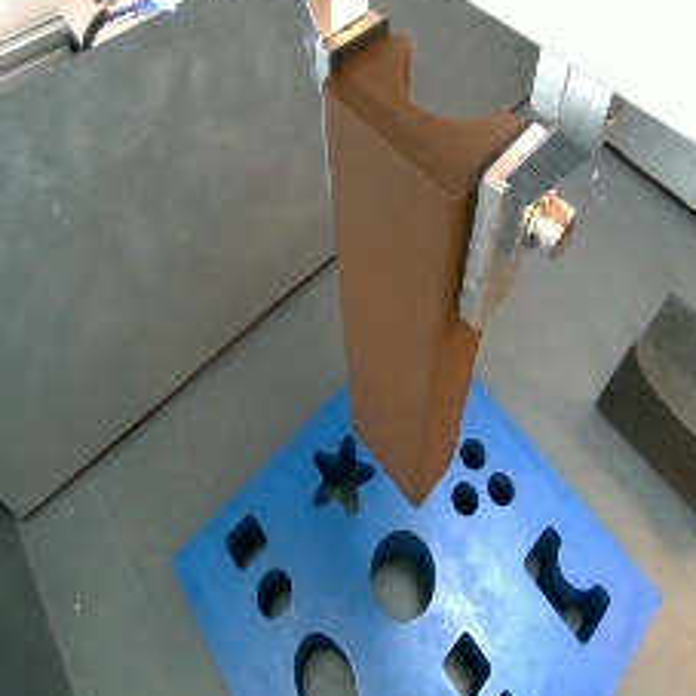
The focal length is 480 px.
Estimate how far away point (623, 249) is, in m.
0.502
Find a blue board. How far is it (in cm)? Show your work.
Position in the image: (611, 654)
Edge pixels: (182, 548), (620, 548)
Apparent span = 620 − 182 = 438 px
Actual span ≈ 29.2 cm
Distance = focal length × actual span ÷ apparent span = 480 × 29.2 ÷ 438 = 32.0 cm
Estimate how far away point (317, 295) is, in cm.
46.9
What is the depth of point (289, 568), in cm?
31.1
